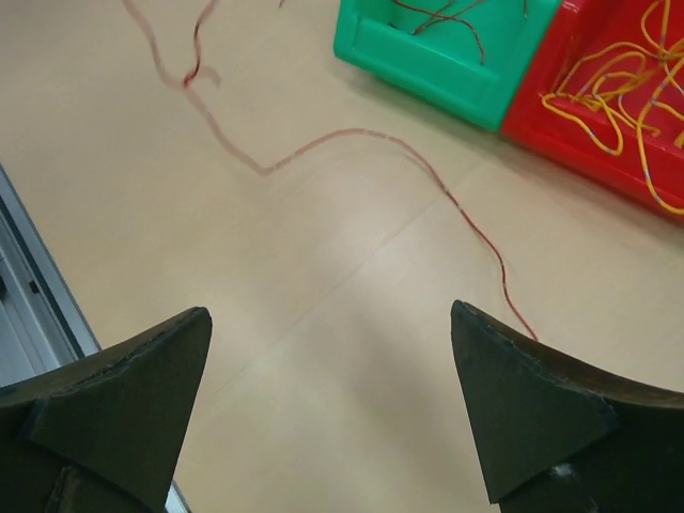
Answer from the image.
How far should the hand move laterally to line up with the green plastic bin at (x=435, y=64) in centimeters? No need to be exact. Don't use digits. right: six centimetres
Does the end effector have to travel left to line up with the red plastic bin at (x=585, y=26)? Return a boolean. false
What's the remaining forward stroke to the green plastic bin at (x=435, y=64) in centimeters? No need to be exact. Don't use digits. sixteen centimetres
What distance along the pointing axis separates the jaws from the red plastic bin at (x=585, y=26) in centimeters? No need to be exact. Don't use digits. fifteen centimetres
